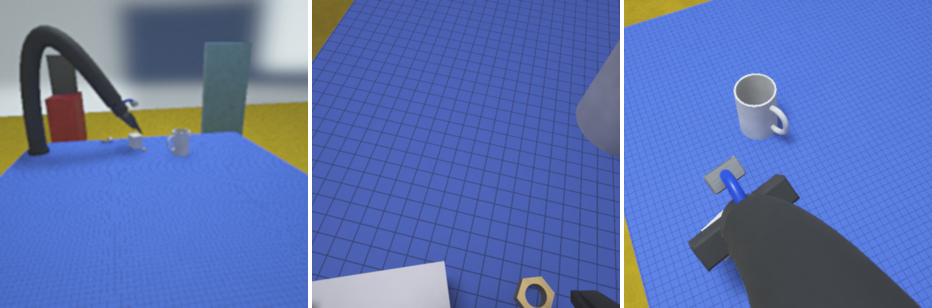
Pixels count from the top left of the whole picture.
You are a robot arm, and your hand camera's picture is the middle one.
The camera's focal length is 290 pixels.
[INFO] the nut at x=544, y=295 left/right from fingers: right by 5.9 centimeters
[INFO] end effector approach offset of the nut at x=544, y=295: 6.0 centimeters
